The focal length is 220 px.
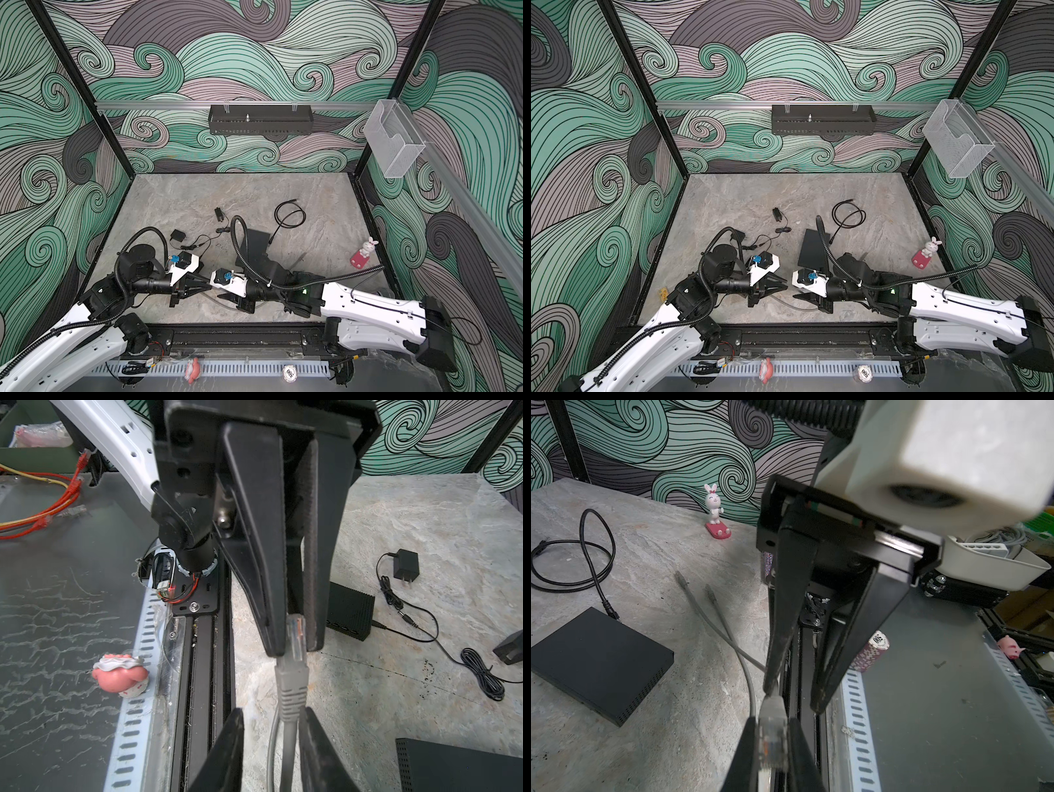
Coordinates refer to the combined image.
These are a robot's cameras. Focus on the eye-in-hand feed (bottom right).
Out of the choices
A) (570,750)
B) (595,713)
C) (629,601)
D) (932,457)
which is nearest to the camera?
(932,457)

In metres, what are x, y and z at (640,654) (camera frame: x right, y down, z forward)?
(-0.220, 0.079, 0.293)

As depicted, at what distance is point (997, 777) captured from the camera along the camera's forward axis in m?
0.351

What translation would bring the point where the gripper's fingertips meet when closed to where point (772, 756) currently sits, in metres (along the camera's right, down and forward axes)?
(0.004, 0.003, -0.012)

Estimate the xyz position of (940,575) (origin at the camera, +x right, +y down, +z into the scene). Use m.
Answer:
(0.369, -0.046, 0.601)

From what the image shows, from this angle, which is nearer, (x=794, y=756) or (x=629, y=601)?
(x=794, y=756)

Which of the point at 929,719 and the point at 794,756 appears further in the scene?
the point at 929,719

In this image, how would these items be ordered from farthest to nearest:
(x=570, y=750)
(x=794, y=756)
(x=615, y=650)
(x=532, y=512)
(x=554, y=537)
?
(x=532, y=512) > (x=554, y=537) > (x=615, y=650) > (x=570, y=750) > (x=794, y=756)

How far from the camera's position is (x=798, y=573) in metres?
0.111

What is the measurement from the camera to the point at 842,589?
0.493 ft

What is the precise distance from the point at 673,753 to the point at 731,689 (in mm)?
101

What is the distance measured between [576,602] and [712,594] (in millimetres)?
230

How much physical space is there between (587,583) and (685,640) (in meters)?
0.227

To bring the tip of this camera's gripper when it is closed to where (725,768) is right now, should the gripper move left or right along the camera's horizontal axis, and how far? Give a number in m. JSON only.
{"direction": "left", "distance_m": 0.072}

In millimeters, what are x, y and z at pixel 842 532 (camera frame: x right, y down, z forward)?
(24, -29, 114)

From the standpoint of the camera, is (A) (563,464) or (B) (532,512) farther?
(A) (563,464)

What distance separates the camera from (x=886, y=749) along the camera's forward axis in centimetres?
32.9

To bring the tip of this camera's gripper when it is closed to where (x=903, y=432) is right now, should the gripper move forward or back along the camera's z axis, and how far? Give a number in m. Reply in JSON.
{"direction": "back", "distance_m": 0.048}

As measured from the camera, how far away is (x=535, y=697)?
0.792 feet

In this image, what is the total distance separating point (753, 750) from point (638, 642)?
0.320 m

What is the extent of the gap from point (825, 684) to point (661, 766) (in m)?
0.252

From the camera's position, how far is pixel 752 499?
0.708m

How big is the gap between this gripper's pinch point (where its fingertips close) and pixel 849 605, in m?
0.075

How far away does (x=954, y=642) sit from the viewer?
1.780 feet

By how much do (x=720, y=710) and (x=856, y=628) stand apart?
265mm

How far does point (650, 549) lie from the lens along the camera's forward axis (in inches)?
19.10

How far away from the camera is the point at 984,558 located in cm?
54.8
